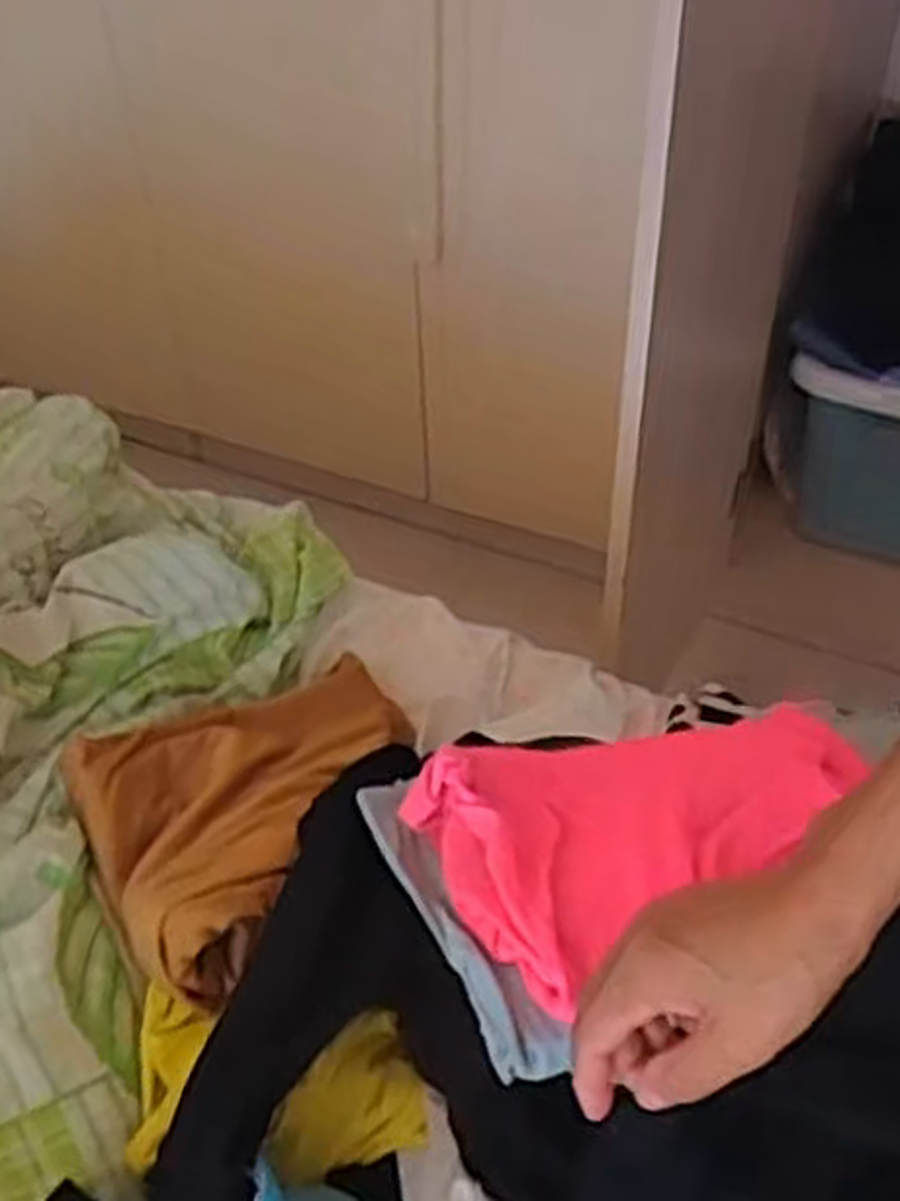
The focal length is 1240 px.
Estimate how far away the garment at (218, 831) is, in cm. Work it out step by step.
Opposite edges: (88, 841), (414, 739)
Physical span ≈ 22.0 cm
Span in the image = √((414 − 88)² + (841 − 739)²) = 342 px
Depth = focal length × physical span ÷ span in the image = 1240 × 22.0 ÷ 342 = 79.8 cm
